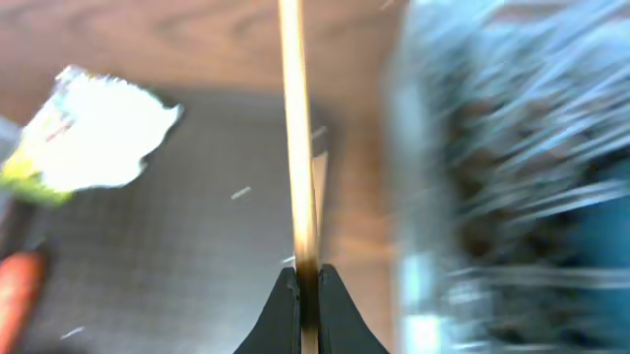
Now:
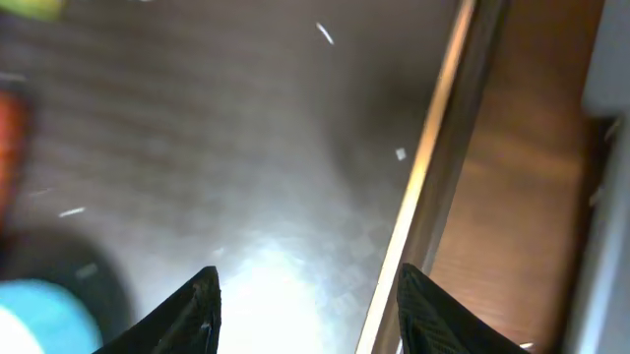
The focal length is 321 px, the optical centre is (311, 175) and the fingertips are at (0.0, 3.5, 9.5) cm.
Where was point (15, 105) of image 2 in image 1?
[38, 260]
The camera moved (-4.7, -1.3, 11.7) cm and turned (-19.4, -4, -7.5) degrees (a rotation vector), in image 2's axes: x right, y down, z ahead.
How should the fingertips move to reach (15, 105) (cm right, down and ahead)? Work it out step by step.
In image 1: (38, 260)
Lens distortion: small
Corrected for the turn = (38, 260) rotated by (19.4, 4, 7.5) degrees = (76, 116)
Parallax in x = 76 − 15 = 61 px
Pixels from centre = 76 − 311 = -235 px
Depth = (focal length × move right − pixels from centre × move ahead) / parallax = (321 × (-4.7) − (-235) × 11.7) / 61 = (-1508.7 − (-2749.5)) / 61 = 1240.8 / 61 = 20.3 cm
Right of the camera ≈ -19.0 cm
Down from the camera ≈ -4.5 cm
From the fingertips = (right, down, depth) − fingertips = (-19.0, -4.5, 20.3) − (0.0, 3.5, 9.5) = (-19.0, -8.0, 10.8) cm
Between the fingers? no
